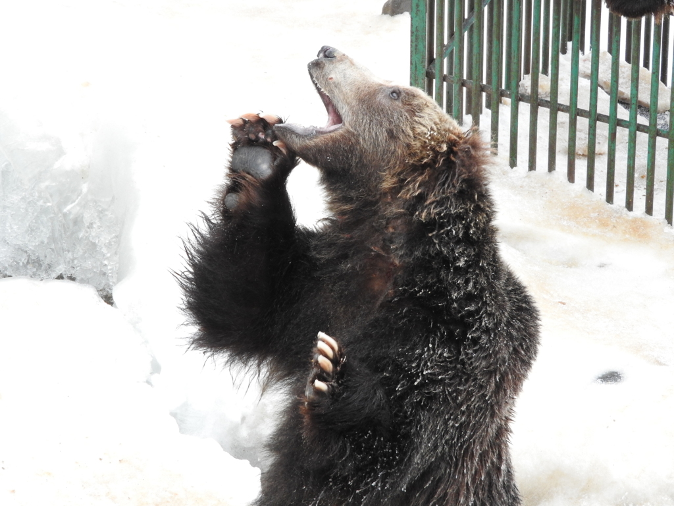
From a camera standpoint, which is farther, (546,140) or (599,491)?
(546,140)

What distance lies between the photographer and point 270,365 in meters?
7.00

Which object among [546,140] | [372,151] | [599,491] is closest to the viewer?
[372,151]

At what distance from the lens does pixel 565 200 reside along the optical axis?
1354 centimetres

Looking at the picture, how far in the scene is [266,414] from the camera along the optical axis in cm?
921

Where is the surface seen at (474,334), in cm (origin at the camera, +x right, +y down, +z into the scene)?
(49, 29, 588)

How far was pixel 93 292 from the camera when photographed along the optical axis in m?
10.1

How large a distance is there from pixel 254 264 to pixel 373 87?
92 cm

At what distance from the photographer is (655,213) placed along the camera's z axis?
13.3 metres

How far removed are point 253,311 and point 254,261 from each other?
22 cm

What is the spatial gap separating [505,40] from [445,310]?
8313mm

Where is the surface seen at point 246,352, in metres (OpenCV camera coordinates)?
(-0.38, 0.41, 6.91)

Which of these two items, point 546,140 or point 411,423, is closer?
point 411,423

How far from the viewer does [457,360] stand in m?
5.84

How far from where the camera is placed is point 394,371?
19.1ft

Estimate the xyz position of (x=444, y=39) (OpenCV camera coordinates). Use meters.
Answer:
(0.96, -1.90, 14.85)

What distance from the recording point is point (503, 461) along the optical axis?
21.7ft

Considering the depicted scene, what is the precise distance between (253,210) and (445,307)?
112 cm

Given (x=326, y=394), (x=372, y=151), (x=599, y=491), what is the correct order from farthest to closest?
1. (x=599, y=491)
2. (x=372, y=151)
3. (x=326, y=394)

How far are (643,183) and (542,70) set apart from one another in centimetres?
151

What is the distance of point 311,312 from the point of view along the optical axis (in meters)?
6.70

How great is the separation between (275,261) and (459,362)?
115cm

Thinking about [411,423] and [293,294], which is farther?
[293,294]
